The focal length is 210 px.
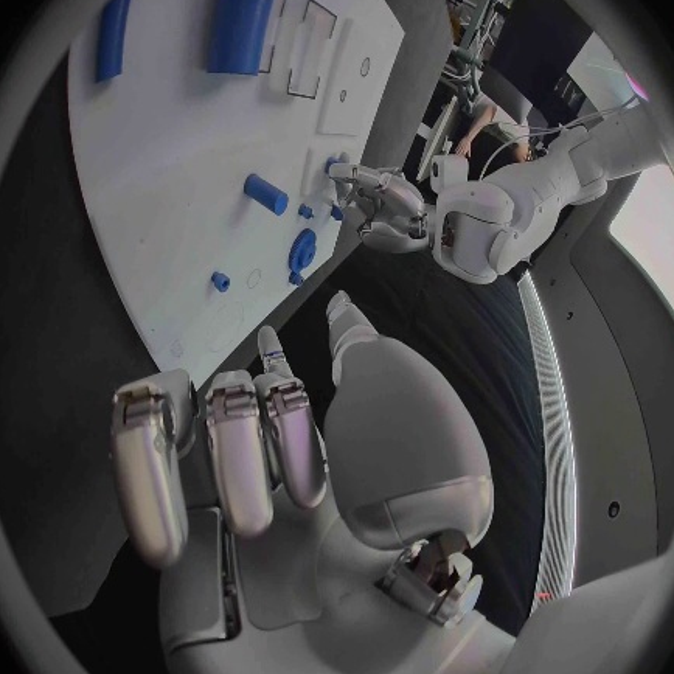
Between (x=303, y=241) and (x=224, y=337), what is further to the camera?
(x=303, y=241)

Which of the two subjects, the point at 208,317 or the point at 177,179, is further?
the point at 208,317

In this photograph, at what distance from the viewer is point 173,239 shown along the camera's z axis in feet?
0.371

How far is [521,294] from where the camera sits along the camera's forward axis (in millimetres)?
2373

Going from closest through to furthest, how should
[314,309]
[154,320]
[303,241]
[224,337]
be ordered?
[154,320] < [224,337] < [303,241] < [314,309]

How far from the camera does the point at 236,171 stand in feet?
0.444

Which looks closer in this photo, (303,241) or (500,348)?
(303,241)

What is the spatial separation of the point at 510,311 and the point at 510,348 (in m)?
0.688

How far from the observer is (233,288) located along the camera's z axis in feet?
0.728

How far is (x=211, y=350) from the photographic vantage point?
23.7 centimetres

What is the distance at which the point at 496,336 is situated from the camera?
1433mm

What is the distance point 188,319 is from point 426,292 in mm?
1323

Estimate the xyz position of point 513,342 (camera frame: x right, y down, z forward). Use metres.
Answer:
(1.660, 0.018, 1.549)

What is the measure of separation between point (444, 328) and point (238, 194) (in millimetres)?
1253

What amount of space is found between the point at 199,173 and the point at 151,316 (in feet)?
0.296

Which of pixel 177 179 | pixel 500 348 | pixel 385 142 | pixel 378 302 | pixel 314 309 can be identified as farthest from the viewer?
pixel 500 348

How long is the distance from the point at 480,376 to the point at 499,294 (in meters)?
1.413

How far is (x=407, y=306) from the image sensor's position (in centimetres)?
111.0

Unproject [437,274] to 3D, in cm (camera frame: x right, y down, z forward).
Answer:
(75.6, -38.8, 145.1)

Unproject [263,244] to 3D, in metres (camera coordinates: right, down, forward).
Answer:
(-0.085, -0.087, 0.225)

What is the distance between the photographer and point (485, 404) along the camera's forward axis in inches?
39.49

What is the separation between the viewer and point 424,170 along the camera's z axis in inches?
54.99

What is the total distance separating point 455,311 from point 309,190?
1374 millimetres
